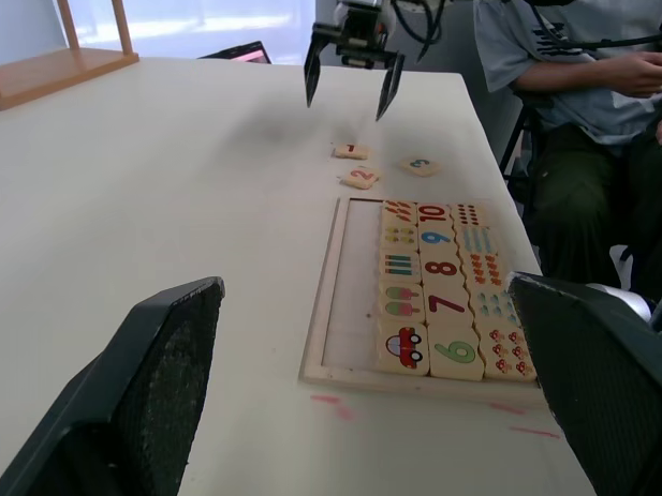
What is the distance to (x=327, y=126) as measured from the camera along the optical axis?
0.52m

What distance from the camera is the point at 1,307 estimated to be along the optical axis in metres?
0.26

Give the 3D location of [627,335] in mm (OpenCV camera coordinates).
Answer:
(47, 14, 67)

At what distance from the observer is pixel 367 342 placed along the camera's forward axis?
24.3cm

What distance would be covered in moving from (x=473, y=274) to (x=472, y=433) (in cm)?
11.6

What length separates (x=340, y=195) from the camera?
1.269ft

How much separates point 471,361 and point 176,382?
19.3 cm

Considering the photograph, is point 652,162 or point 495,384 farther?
point 652,162

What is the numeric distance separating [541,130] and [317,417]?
4.012ft

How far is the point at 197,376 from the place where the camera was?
8.4cm

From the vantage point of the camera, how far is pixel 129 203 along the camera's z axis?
36.9 cm

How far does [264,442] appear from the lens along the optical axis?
197 mm

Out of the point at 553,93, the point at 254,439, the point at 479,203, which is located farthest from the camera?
the point at 553,93

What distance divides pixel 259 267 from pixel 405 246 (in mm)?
107

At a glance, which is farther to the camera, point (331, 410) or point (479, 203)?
point (479, 203)

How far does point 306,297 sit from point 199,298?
193 mm

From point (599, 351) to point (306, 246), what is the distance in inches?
10.22

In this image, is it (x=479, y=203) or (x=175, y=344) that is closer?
(x=175, y=344)

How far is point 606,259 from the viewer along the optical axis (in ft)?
3.17

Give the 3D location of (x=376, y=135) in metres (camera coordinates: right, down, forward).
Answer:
(0.053, -0.134, 0.503)

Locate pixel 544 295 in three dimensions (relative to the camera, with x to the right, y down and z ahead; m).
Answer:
(0.045, 0.010, 0.089)

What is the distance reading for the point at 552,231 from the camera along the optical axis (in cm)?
97.5

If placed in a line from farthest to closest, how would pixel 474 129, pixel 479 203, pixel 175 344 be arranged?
1. pixel 474 129
2. pixel 479 203
3. pixel 175 344
